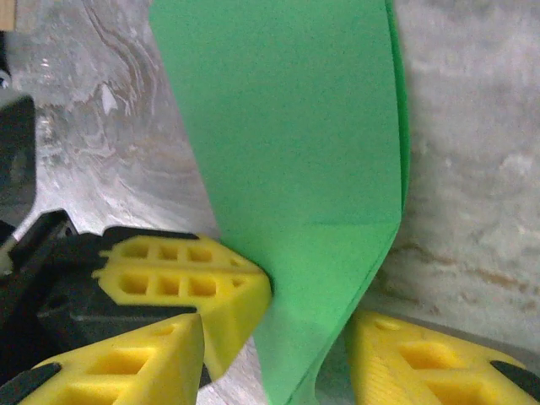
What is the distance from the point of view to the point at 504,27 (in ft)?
0.216

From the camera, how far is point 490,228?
77 millimetres

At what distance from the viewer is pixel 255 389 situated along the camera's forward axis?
17.3cm

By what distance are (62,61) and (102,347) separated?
0.831 feet

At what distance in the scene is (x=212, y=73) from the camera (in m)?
0.128

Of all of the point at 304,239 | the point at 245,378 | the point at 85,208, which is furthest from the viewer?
the point at 85,208

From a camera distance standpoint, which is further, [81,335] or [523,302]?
[81,335]

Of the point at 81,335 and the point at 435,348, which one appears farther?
the point at 81,335

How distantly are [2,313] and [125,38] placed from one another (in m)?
0.141

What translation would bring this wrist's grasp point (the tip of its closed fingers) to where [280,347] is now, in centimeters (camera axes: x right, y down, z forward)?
(0.3, 2.7, 4.9)

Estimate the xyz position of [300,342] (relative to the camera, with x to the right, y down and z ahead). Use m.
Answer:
(0.012, 0.056, 0.131)

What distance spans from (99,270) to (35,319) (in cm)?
2.3

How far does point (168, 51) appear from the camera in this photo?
14.4 centimetres

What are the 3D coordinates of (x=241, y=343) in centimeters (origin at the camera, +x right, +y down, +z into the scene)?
(-1.1, 5.4, 12.6)

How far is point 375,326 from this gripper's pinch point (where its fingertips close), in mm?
28

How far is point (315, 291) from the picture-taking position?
0.119 meters

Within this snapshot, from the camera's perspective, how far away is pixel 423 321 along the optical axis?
95 millimetres

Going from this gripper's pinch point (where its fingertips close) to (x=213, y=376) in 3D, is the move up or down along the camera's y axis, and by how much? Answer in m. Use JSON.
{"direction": "down", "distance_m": 0.029}

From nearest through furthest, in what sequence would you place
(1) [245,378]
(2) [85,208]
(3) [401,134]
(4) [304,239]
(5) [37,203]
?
1. (3) [401,134]
2. (4) [304,239]
3. (1) [245,378]
4. (2) [85,208]
5. (5) [37,203]

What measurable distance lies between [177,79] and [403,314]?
12.9cm

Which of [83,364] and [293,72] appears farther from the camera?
[293,72]

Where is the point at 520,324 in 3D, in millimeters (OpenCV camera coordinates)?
(59, 29, 78)

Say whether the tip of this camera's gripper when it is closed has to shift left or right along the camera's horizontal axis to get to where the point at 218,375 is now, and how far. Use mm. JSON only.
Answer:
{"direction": "left", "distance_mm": 20}

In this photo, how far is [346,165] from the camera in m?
0.099

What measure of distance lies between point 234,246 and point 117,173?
123mm

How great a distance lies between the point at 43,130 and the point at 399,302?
37.3cm

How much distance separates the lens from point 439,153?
81 mm
